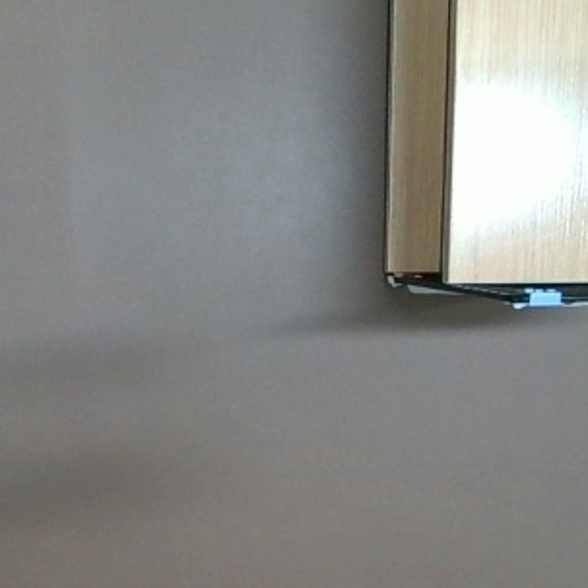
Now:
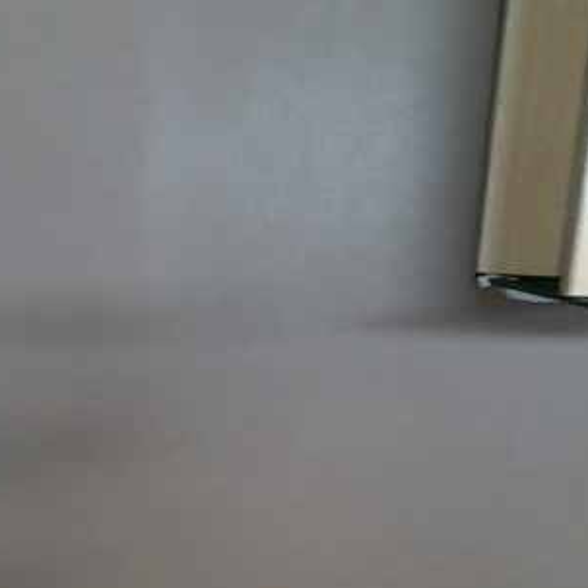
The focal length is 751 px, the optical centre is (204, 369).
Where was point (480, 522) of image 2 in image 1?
[413, 512]
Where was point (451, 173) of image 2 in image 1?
[355, 183]
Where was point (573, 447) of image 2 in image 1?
[495, 434]
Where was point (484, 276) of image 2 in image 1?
[391, 276]
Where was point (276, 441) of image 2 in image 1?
[211, 445]
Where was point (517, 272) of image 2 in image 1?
[420, 270]
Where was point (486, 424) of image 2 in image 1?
[409, 416]
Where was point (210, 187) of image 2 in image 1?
[131, 208]
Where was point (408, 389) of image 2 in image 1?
[333, 387]
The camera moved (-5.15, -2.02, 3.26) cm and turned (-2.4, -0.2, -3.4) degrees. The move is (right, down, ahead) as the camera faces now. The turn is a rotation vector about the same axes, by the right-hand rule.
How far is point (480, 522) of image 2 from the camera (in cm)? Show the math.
In image 1: (413, 512)
Lens distortion: small
Without the rotation = (413, 512) rotated by (2.4, 0.2, 3.4) degrees = (406, 492)
Disparity in x = 406 - 480 = -74 px
Pixels from centre = 406 - 204 = 202 px
Depth = (focal length * move right - pixels from centre * move ahead) / disparity = (751 * (-5.15) - 202 * 3.26) / (-74) = (-3867.65 - 658.52) / (-74) = -4526.17 / (-74) = 61.2 cm
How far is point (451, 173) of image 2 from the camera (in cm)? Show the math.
In image 1: (355, 183)
Lens distortion: small
Without the rotation = (355, 183) rotated by (2.4, 0.2, 3.4) degrees = (371, 159)
Disparity in x = 371 - 451 = -80 px
Pixels from centre = 371 - 204 = 167 px
Depth = (focal length * move right - pixels from centre * move ahead) / disparity = (751 * (-5.15) - 167 * 3.26) / (-80) = (-3867.65 - 544.42) / (-80) = -4412.07 / (-80) = 55.2 cm
